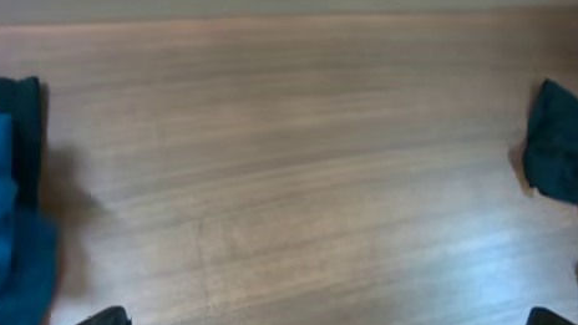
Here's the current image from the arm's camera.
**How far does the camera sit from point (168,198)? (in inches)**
~18.5 in.

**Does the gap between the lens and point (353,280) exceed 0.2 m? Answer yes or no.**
Yes.

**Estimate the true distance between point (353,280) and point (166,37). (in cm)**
~39.0 cm.

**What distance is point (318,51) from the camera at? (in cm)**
~58.1 cm.

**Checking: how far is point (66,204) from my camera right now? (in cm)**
~45.3 cm.

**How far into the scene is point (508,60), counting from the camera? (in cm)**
~63.7 cm.

